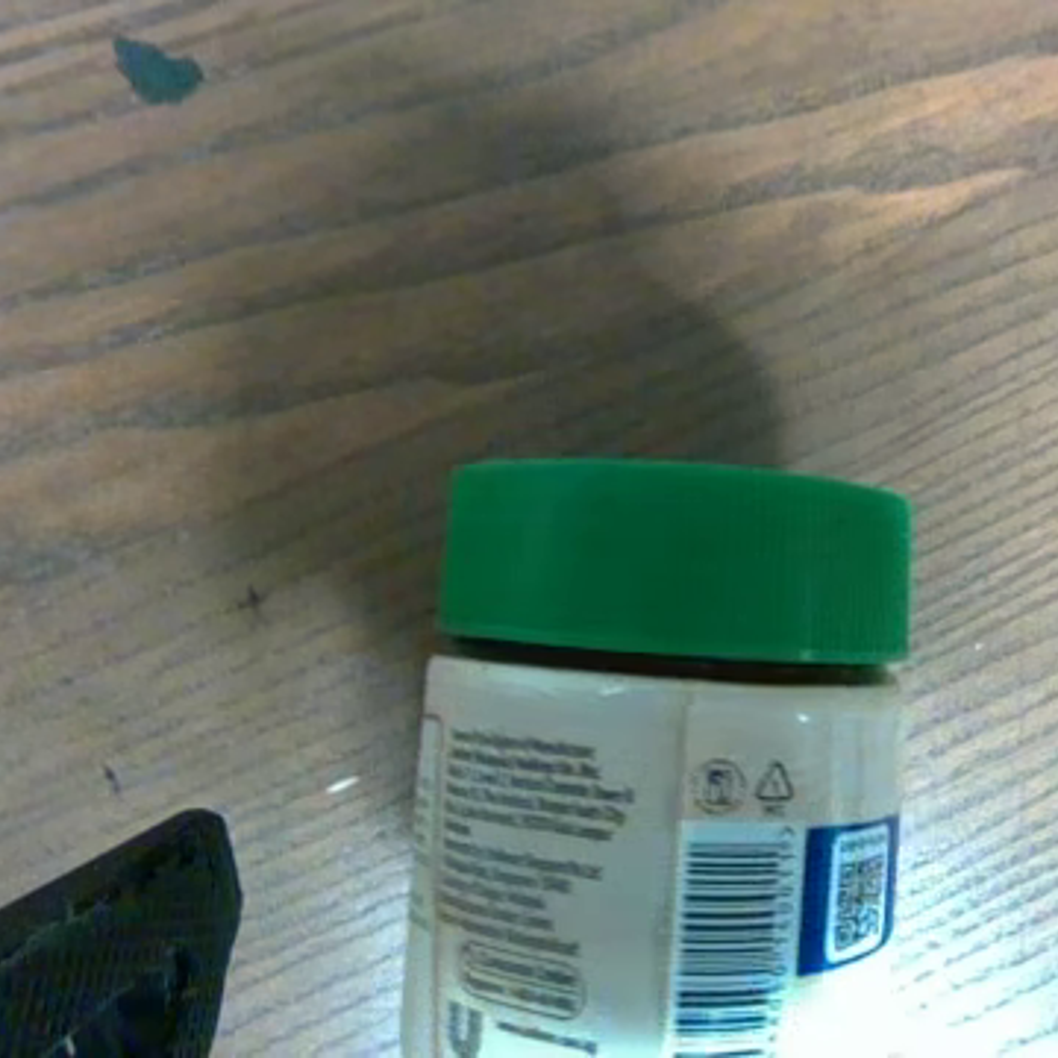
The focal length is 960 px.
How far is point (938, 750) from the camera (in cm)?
17.5
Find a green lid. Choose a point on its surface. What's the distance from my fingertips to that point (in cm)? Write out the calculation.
Where the fingertips would meet: at (656, 867), depth ≈ 9.5 cm
Green lid: at (680, 559), depth ≈ 10.7 cm
Forward = object depth - fingertip depth = 10.7 - 9.5 = 1.2 cm
Right of the fingertips ≈ 0.3 cm
Down from the fingertips ≈ -3.0 cm
Straight-line distance = sqrt(forward^2 + right^2 + down^2) = sqrt(1.2^2 + 0.3^2 + (-3.0)^2) = 3.2 cm
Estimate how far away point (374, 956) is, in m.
0.163
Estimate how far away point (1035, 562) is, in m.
0.178
